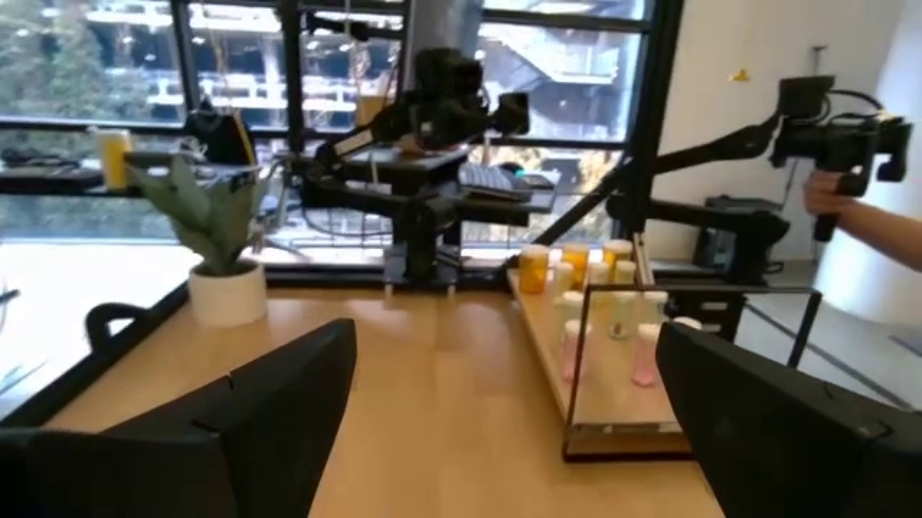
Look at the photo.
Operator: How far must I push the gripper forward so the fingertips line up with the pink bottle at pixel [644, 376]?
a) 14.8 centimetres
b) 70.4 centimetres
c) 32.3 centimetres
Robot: c
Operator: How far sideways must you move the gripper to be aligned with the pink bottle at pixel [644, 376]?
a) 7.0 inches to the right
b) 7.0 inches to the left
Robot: a
